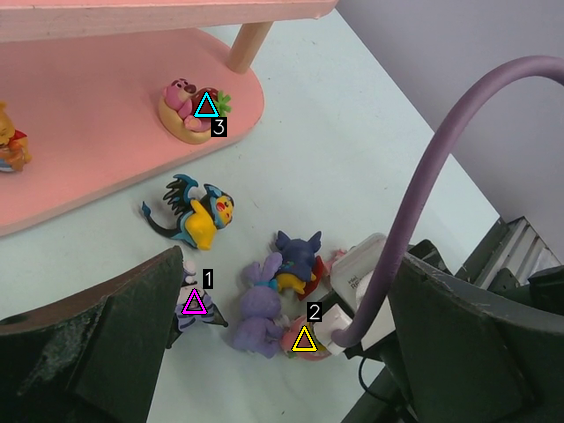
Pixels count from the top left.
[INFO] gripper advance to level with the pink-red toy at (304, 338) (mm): 11
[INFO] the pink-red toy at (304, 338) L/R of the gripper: right
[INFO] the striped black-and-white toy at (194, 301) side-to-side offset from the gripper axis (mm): 68 to the left
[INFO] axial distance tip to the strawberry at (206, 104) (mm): 196
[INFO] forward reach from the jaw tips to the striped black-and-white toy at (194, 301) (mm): 36
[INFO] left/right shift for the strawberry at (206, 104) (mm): 69 to the left
